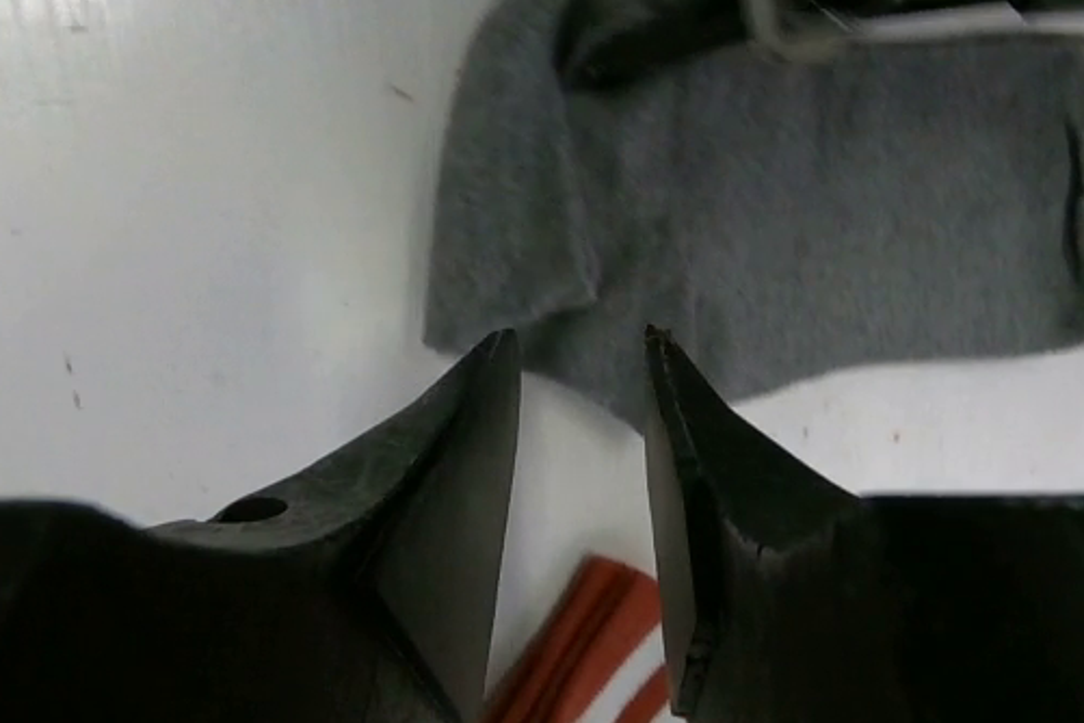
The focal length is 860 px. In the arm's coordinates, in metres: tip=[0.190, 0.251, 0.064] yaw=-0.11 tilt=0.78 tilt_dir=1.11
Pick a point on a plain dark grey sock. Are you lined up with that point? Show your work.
Plain dark grey sock: pixel (851, 230)
Going straight down, the gripper lands at: (527, 303)
Offset right in the picture ~ 0.090 m
Offset up in the picture ~ 0.010 m
Picture right, in the arm's axes = (cos(yaw), sin(yaw)) = (cos(-0.11), sin(-0.11)) = (0.994, -0.110)
Picture up, in the arm's axes = (-sin(yaw), cos(yaw)) = (0.110, 0.994)
Move = offset right * picture right + offset up * picture up = 0.090 * (0.994, -0.110) + 0.010 * (0.110, 0.994) = (0.091, 0.000) m
New position = tip + move = (0.190, 0.251) + (0.091, 0.000) = (0.281, 0.251) m
Length of the move = sqrt(0.091**2 + 0.000**2) = 0.091 m
Lined up (within 0.02 m)? 0.091 >= 0.02, so no
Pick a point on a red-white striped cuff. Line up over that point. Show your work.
Red-white striped cuff: pixel (591, 685)
Going straight down, the gripper lands at: (527, 303)
Offset right in the picture ~ 0.015 m
Offset up in the picture ~ -0.101 m
Picture right, in the arm's axes = (cos(yaw), sin(yaw)) = (cos(-0.11), sin(-0.11)) = (0.994, -0.110)
Picture up, in the arm's axes = (-sin(yaw), cos(yaw)) = (0.110, 0.994)
Move = offset right * picture right + offset up * picture up = 0.015 * (0.994, -0.110) + (-0.101) * (0.110, 0.994) = (0.004, -0.102) m
New position = tip + move = (0.190, 0.251) + (0.004, -0.102) = (0.194, 0.149) m
Length of the move = sqrt(0.004**2 + (-0.102)**2) = 0.102 m
Lined up before the move (within 0.02 m)? 0.102 >= 0.02, so no
